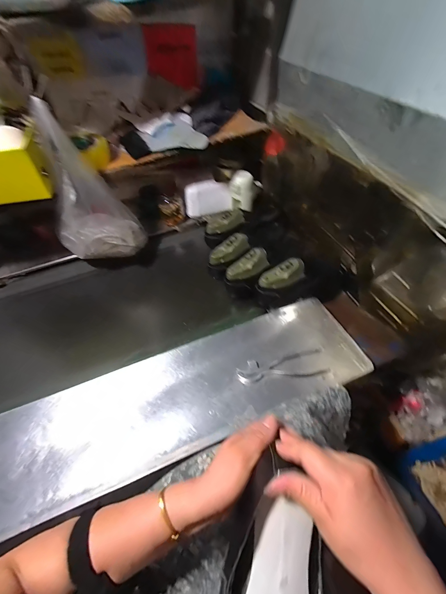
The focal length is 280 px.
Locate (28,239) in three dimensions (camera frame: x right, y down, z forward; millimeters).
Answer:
(-676, -198, 959)

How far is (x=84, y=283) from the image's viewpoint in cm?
86.6

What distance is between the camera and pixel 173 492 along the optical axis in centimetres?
30.6

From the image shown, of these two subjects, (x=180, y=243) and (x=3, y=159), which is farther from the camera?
(x=180, y=243)

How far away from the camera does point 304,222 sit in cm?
88.1

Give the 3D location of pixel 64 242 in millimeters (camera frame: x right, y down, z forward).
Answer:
(-481, -164, 837)

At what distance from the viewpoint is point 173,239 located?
100.2 centimetres

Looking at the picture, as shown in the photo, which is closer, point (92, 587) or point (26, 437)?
point (92, 587)

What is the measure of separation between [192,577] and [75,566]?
15.4 centimetres

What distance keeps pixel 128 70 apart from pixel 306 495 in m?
1.08

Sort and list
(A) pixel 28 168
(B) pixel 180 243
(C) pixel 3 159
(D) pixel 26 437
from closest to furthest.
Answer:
(D) pixel 26 437
(C) pixel 3 159
(A) pixel 28 168
(B) pixel 180 243

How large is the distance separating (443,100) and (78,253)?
87.9 cm

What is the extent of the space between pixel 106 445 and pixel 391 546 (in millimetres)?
493

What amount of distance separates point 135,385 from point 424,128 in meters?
0.72

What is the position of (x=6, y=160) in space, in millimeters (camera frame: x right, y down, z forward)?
(-495, -312, 632)

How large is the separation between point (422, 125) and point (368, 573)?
596 mm

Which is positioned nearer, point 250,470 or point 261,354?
point 250,470

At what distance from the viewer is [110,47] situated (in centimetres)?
75.5

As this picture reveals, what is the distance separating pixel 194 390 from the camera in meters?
0.60

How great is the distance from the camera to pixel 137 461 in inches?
20.65

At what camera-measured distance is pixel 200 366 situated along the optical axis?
627mm

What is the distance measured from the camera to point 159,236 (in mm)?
985

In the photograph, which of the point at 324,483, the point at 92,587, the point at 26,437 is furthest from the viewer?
the point at 26,437
